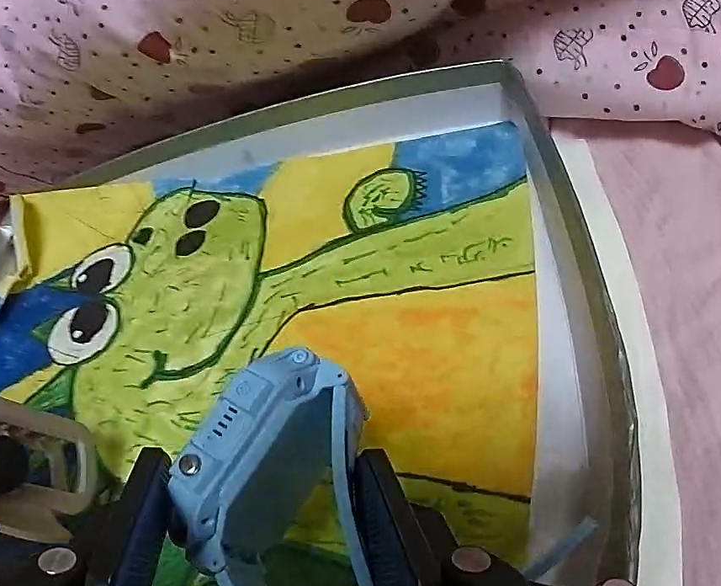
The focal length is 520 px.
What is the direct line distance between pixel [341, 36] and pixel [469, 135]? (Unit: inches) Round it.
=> 3 inches
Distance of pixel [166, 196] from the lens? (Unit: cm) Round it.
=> 30 centimeters
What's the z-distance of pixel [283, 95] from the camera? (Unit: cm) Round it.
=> 28 centimeters
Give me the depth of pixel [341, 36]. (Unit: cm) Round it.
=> 23 centimeters
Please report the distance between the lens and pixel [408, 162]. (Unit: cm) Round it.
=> 25 centimeters
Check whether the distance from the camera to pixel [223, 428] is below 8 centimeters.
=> no
